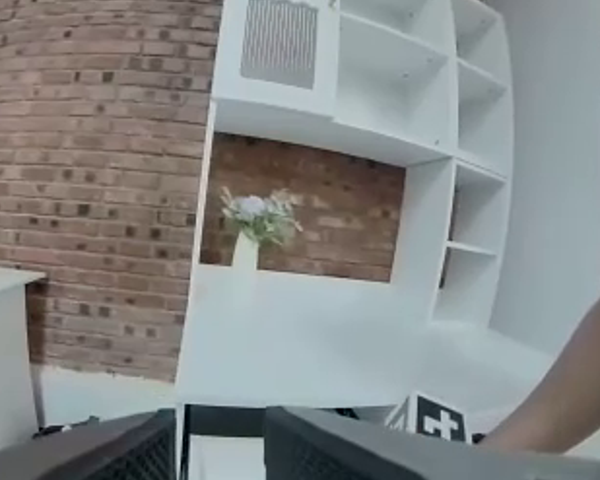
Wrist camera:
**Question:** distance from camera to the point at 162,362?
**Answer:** Its depth is about 94.1 cm.

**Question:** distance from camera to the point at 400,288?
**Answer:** Its depth is about 105.4 cm.

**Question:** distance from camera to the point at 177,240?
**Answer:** Its depth is about 93.0 cm.

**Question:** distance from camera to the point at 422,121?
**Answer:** Its depth is about 100.6 cm.

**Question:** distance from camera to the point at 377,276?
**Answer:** Its depth is about 119.1 cm.

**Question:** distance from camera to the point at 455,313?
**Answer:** Its depth is about 109.2 cm.

